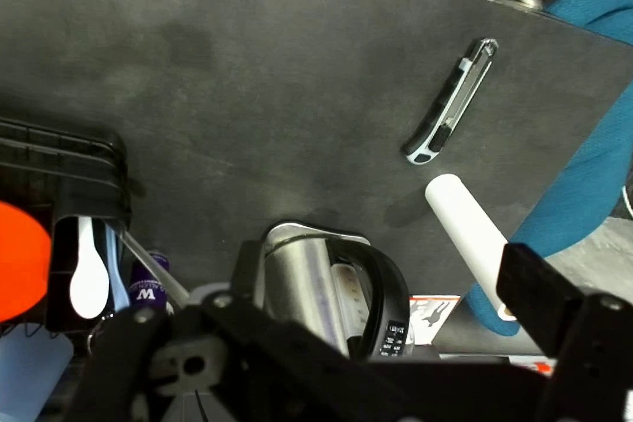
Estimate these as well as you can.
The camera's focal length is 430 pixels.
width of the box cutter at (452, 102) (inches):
1.5
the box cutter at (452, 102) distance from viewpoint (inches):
19.8
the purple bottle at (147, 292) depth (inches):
21.6
